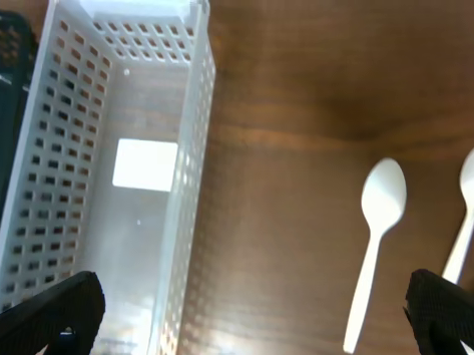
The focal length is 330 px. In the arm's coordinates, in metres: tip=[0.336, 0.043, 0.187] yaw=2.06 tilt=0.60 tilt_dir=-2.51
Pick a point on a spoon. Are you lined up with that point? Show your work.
Spoon: pixel (384, 197)
Going straight down, the gripper lands at: (269, 254)
Offset right in the picture ~ 0.101 m
Offset up in the picture ~ 0.051 m
Picture right, in the arm's axes = (cos(yaw), sin(yaw)) = (cos(2.06), sin(2.06)) = (-0.470, 0.883)
Picture up, in the arm's axes = (-sin(yaw), cos(yaw)) = (-0.883, -0.470)
Move = offset right * picture right + offset up * picture up = 0.101 * (-0.470, 0.883) + 0.051 * (-0.883, -0.470) = (-0.093, 0.065) m
Goal = tip + move = (0.336, 0.043) + (-0.093, 0.065) = (0.243, 0.108) m
Length of the move = sqrt((-0.093)**2 + 0.065**2) = 0.113 m
Lined up (within 0.02 m)? 0.113 >= 0.02, so no
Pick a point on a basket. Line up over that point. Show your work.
Basket: pixel (98, 217)
Going straight down, the gripper lands at: (269, 254)
Offset right in the picture ~ -0.162 m
Offset up in the picture ~ 0.031 m
Picture right, in the arm's axes = (cos(yaw), sin(yaw)) = (cos(2.06), sin(2.06)) = (-0.470, 0.883)
Picture up, in the arm's axes = (-sin(yaw), cos(yaw)) = (-0.883, -0.470)
Move = offset right * picture right + offset up * picture up = -0.162 * (-0.470, 0.883) + 0.031 * (-0.883, -0.470) = (0.049, -0.158) m
Goal = tip + move = (0.336, 0.043) + (0.049, -0.158) = (0.385, -0.115) m
Length of the move = sqrt(0.049**2 + (-0.158)**2) = 0.165 m
Lined up already (within 0.02 m)? 0.165 >= 0.02, so no
